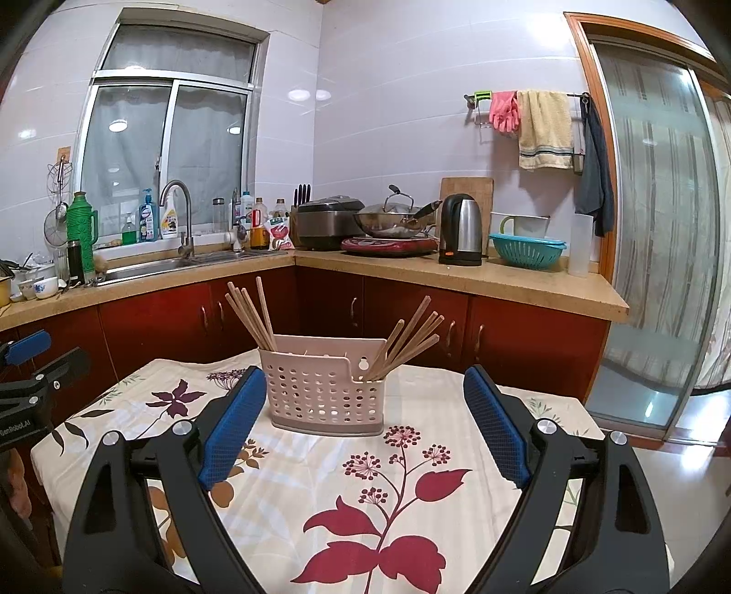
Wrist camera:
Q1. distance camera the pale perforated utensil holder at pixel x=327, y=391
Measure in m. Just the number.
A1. 0.387

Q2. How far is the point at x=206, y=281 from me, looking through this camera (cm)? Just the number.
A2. 84.0

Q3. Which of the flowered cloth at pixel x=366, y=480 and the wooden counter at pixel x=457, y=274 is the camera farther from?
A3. wooden counter

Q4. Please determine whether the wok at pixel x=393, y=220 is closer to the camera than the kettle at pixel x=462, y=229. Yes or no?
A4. No

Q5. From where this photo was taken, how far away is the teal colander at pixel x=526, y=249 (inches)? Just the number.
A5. 32.2

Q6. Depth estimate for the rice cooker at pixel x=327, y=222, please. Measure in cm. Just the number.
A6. 119.1

